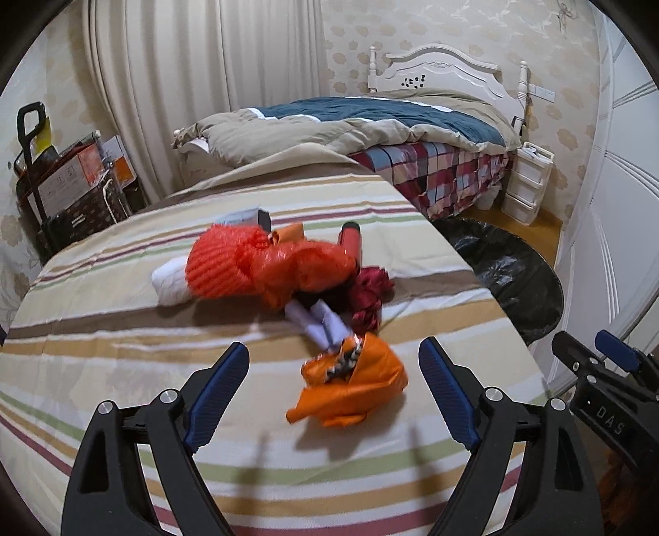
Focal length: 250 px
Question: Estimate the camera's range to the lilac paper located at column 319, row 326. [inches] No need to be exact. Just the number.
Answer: 6

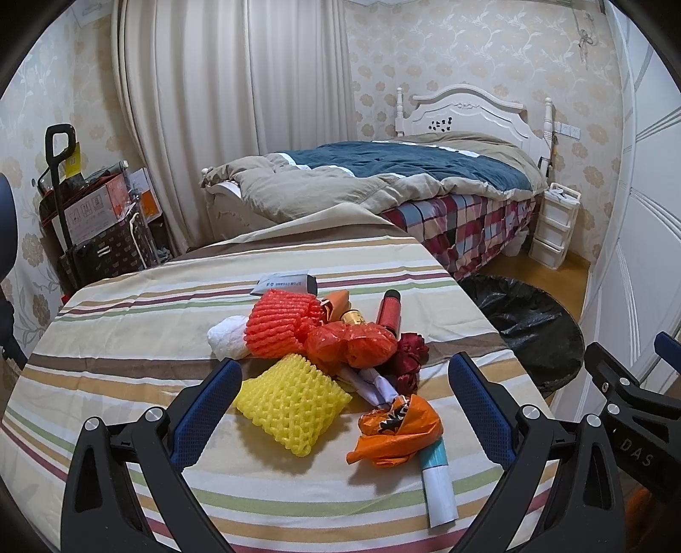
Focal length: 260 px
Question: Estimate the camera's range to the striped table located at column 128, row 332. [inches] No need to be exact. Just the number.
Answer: 11

